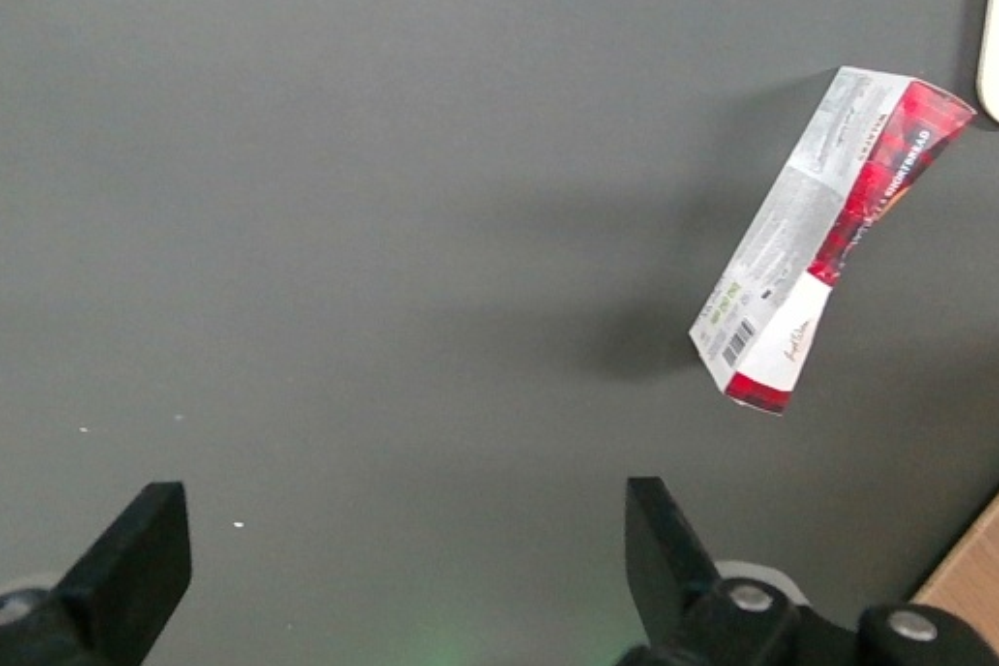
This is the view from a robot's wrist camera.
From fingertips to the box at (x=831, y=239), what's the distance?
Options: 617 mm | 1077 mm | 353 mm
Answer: 353 mm
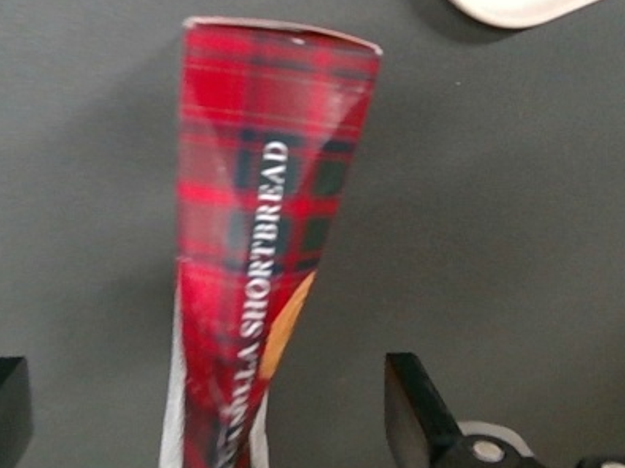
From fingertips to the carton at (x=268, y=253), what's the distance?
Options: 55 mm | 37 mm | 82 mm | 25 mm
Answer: 55 mm
